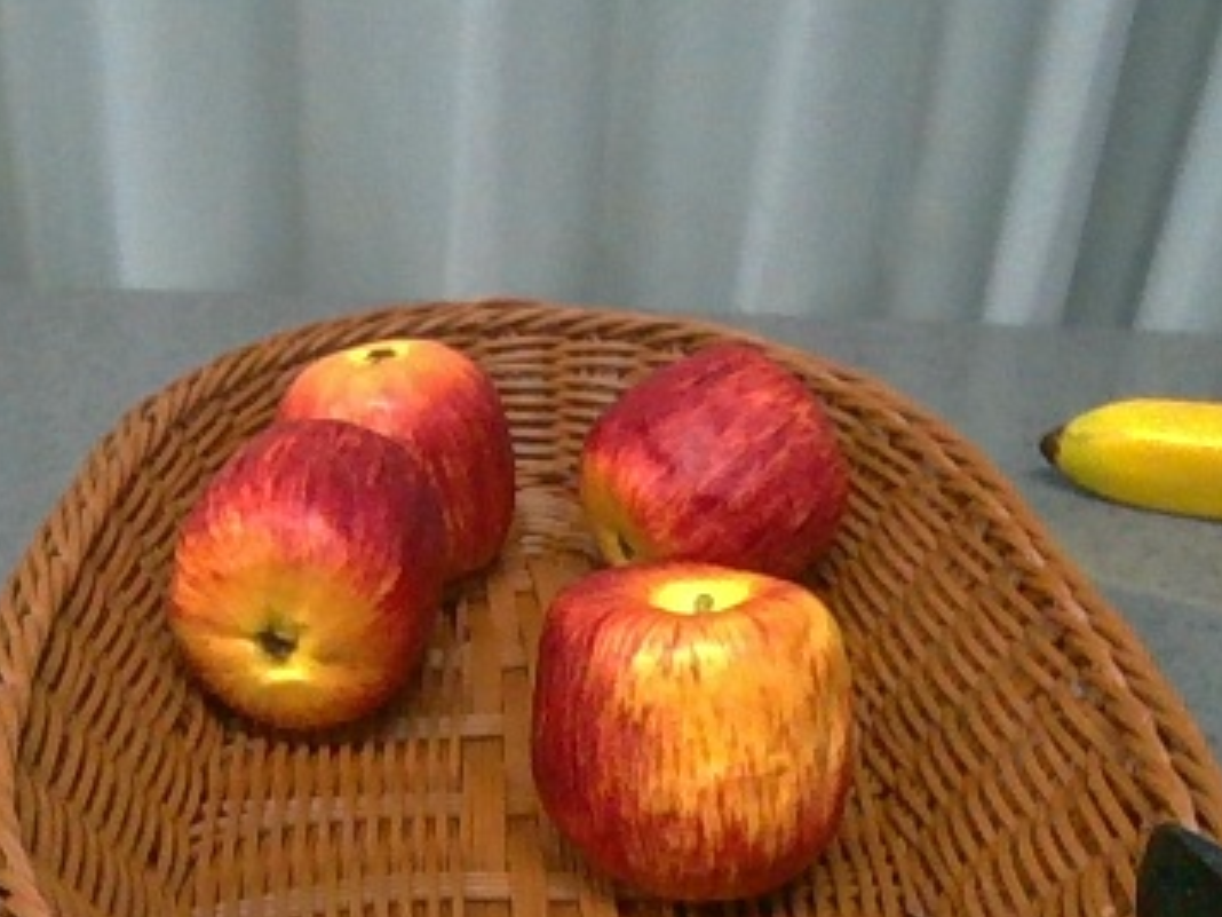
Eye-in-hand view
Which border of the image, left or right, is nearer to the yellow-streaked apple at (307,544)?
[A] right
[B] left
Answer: [B]
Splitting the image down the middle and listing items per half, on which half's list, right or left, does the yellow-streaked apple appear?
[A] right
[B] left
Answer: [B]
